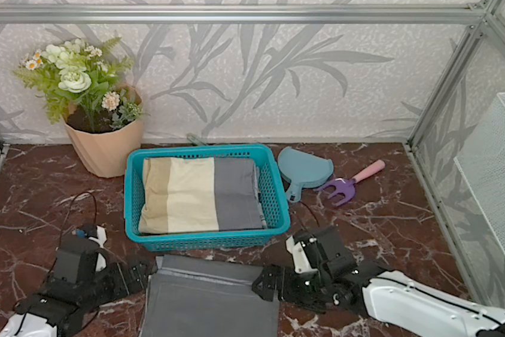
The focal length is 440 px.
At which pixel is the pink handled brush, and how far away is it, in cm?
(377, 166), 116.6 cm
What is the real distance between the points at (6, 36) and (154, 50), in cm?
34.2
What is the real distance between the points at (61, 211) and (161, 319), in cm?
38.1
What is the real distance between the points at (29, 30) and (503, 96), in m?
0.97
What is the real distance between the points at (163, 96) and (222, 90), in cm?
15.7
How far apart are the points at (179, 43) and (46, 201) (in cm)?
50.9
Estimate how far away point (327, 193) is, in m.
1.13
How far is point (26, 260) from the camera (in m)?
1.00
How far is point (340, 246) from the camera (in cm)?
71.9
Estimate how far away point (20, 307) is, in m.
0.61
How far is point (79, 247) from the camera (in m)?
0.68
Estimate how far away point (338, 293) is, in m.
0.66
